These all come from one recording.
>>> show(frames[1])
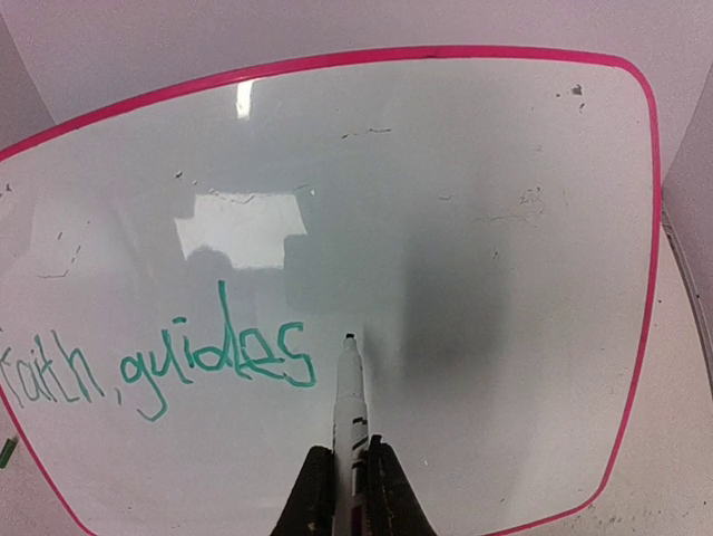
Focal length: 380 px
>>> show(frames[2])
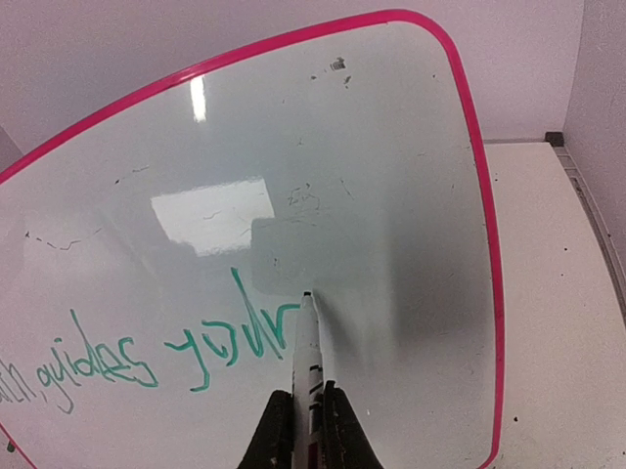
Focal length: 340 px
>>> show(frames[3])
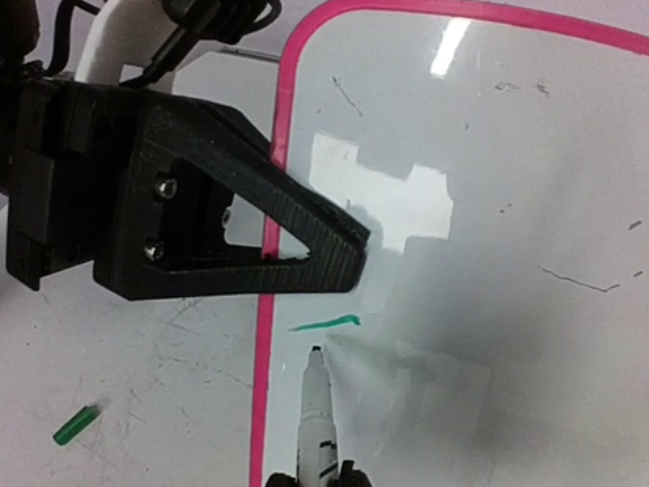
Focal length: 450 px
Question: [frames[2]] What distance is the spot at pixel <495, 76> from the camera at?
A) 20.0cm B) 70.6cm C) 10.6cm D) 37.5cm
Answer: D

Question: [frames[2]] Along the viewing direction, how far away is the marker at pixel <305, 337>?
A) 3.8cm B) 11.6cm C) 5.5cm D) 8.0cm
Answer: B

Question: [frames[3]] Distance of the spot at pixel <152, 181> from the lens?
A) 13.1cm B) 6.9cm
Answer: A

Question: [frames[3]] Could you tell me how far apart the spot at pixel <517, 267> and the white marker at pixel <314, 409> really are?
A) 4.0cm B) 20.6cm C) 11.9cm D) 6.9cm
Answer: D

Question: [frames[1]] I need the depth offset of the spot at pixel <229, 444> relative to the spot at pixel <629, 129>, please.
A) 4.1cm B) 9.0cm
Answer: A

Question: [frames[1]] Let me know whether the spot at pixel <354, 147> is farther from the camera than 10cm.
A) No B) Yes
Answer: B

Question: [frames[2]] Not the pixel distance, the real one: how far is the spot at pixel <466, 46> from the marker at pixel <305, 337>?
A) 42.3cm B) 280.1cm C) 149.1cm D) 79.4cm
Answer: A

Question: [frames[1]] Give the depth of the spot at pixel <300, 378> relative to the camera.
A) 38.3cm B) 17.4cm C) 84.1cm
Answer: B

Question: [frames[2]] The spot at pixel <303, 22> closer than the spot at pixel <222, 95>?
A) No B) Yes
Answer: A

